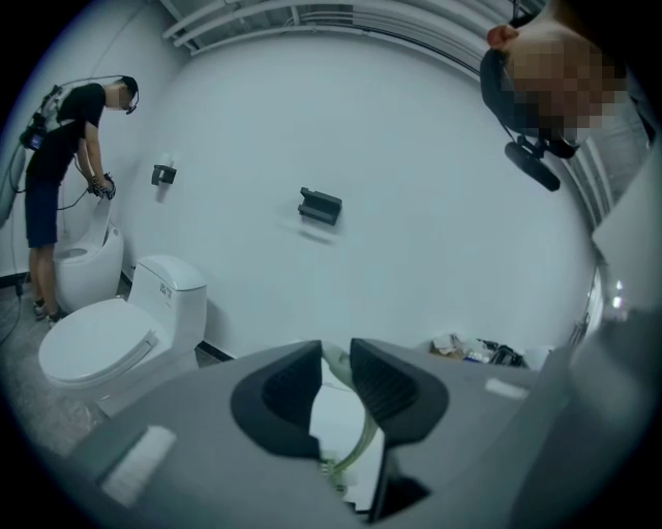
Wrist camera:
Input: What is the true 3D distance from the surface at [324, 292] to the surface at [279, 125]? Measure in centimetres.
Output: roughly 89.4 cm
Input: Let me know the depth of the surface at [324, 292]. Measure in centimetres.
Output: Depth: 70.9 cm.
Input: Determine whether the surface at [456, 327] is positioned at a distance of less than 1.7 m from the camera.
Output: yes
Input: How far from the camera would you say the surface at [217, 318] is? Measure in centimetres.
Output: The camera is 76.0 cm from the surface at [217, 318].
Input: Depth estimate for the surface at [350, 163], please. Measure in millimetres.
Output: The camera is 643 mm from the surface at [350, 163].
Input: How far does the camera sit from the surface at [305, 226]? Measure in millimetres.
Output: The camera is 684 mm from the surface at [305, 226].
